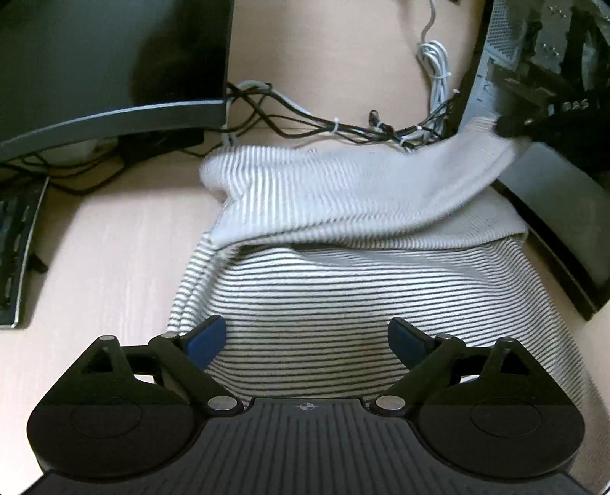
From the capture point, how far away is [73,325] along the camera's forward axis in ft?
0.41

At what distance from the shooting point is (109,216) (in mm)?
204

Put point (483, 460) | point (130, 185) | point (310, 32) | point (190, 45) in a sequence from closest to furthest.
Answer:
1. point (483, 460)
2. point (190, 45)
3. point (130, 185)
4. point (310, 32)

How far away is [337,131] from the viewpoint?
38.2 cm

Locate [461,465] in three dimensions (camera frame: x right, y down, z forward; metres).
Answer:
(0.030, 0.041, 0.037)

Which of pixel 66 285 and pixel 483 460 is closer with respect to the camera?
pixel 483 460

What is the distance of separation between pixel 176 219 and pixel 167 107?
98mm

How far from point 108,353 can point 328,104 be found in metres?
0.41

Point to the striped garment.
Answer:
(362, 297)

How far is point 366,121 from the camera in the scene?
41.6 centimetres

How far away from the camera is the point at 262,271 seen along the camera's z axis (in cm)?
16.5

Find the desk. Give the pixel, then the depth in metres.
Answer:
[114, 236], 0.189 metres

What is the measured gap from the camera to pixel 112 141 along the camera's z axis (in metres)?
0.26

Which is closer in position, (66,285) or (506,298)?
(66,285)

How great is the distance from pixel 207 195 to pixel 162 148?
10.8cm

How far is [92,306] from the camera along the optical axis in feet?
0.46

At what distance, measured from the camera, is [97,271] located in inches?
6.34

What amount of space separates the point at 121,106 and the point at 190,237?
110 millimetres

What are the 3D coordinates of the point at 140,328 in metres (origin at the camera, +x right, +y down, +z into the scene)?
(-0.094, 0.043, 0.141)
